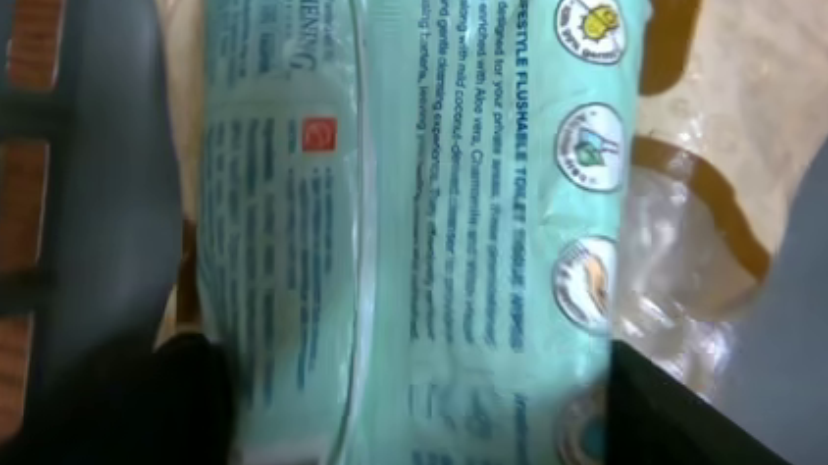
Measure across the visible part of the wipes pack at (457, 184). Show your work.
Physical span ≈ 5.8 cm
Endpoints: (199, 184), (628, 184)
Apparent span = 628 - 199 = 429 px
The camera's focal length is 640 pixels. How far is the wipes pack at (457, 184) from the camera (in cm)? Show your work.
Distance from the camera = focal length · physical span / apparent span = 640 · 5.8 / 429 = 8.7 cm
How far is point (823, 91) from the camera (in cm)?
12.6
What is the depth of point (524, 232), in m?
0.079
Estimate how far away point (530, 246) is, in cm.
7.9
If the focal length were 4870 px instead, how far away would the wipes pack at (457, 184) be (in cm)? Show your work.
Distance from the camera = focal length · physical span / apparent span = 4870 · 5.8 / 429 = 65.8 cm
